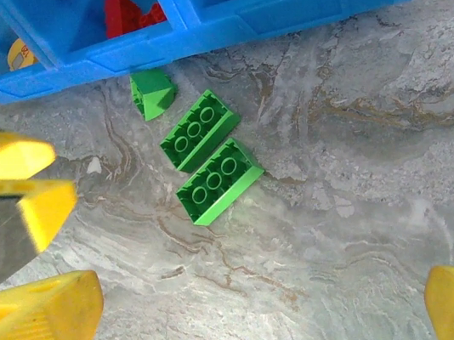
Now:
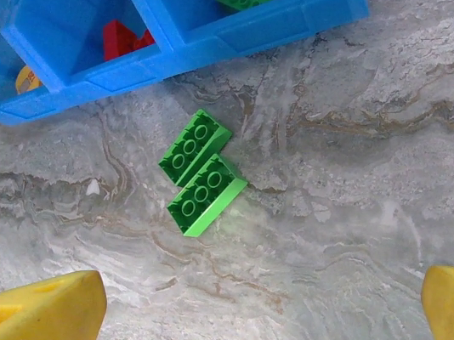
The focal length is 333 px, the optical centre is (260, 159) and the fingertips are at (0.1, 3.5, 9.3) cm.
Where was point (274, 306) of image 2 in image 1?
[289, 303]
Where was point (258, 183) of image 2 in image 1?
[275, 171]
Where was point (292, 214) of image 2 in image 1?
[312, 207]
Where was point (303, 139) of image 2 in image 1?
[326, 127]
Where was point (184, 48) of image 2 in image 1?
[200, 28]
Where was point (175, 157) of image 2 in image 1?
[178, 140]
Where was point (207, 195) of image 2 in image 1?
[220, 182]
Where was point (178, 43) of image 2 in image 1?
[193, 22]
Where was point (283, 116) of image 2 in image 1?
[305, 100]
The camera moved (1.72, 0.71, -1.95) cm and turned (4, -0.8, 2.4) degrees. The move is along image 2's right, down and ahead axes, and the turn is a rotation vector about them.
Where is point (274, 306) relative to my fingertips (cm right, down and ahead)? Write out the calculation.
In image 1: (289, 303)
Lens distortion: small
Without the rotation = (289, 303) rotated by (-4, 0.8, -2.4) degrees = (301, 330)
Shift in x = 301 - 274 = 27 px
Pixels from centre = 301 - 260 = 41 px
Depth = (focal length * move right - pixels from centre * move ahead) / shift = (333 * 1.72 - 41 * (-1.95)) / 27 = (572.76 - (-79.95)) / 27 = 652.71 / 27 = 24.2 cm
Right of the camera = (x - centre x) * depth / focal length = (274 - 260) * 24.2 / 333 = 1.0 cm
Down from the camera = (y - centre y) * depth / focal length = (306 - 159) * 24.2 / 333 = 10.7 cm
From the fingertips = (right, down, depth) - fingertips = (1.0, 10.7, 24.2) - (0.1, 3.5, 9.3) = (0.9, 7.2, 14.9) cm
Between the fingers? no
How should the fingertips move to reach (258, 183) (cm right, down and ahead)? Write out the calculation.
In image 1: (275, 171)
Lens distortion: small
Without the rotation = (275, 171) rotated by (-4, 0.8, -2.4) degrees = (281, 194)
Shift in x = 281 - 258 = 23 px
Pixels from centre = 281 - 260 = 21 px
Depth = (focal length * move right - pixels from centre * move ahead) / shift = (333 * 1.72 - 21 * (-1.95)) / 23 = (572.76 - (-40.95)) / 23 = 613.71 / 23 = 26.7 cm
Right of the camera = (x - centre x) * depth / focal length = (258 - 260) * 26.7 / 333 = -0.2 cm
Down from the camera = (y - centre y) * depth / focal length = (183 - 159) * 26.7 / 333 = 1.9 cm
From the fingertips = (right, down, depth) - fingertips = (-0.2, 1.9, 26.7) - (0.1, 3.5, 9.3) = (-0.3, -1.6, 17.4) cm
Between the fingers? no
